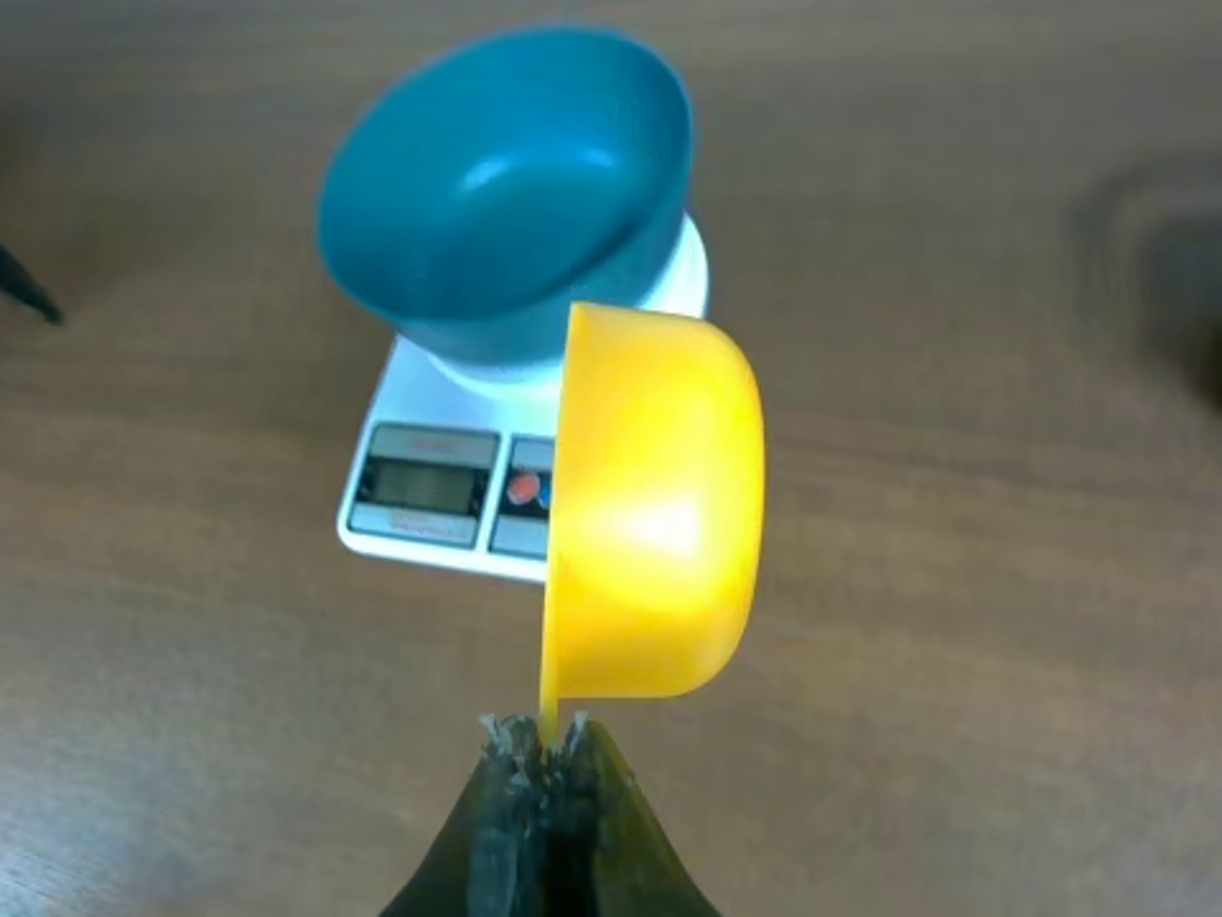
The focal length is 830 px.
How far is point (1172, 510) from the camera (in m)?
0.318
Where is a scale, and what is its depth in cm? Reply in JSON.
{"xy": [449, 492], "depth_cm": 38.3}
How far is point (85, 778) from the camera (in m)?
0.384
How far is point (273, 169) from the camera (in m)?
0.560
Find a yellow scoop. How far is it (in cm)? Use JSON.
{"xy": [658, 454], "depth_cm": 9.7}
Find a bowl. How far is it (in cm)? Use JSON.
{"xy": [505, 189], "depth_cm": 42.7}
